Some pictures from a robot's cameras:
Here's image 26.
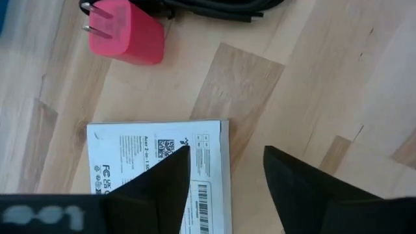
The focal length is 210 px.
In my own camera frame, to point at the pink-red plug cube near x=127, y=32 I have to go up.
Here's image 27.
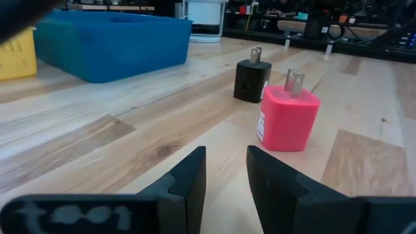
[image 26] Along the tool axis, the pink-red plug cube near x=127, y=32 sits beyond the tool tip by 0.036 metres.
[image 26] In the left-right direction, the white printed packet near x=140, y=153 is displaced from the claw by 0.058 metres left.
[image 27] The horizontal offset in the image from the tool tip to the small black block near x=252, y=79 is 0.035 metres right.
